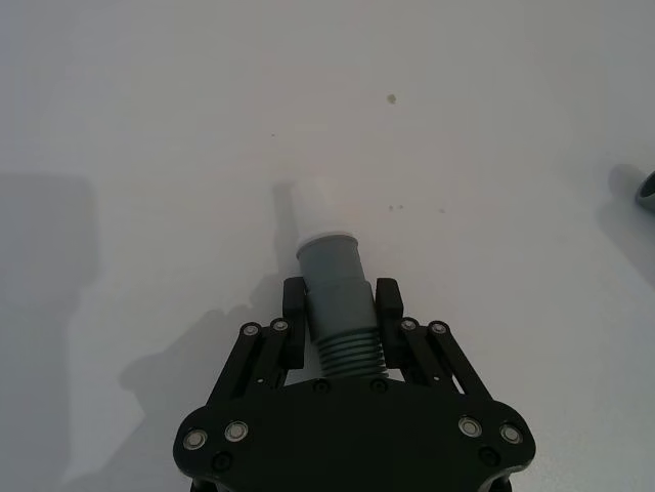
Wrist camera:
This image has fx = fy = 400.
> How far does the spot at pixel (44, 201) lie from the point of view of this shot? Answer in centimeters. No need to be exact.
17 centimeters.
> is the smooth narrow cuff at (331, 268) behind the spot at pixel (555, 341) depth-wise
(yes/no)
No.
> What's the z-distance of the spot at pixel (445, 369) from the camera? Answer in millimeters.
Roughly 143 millimeters from the viewpoint.
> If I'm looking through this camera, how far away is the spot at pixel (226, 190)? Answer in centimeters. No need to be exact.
Depth: 19 centimeters.
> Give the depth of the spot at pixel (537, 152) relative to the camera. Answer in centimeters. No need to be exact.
I'd estimate 25 centimeters.
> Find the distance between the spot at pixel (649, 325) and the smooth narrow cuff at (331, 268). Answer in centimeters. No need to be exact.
~19 centimeters
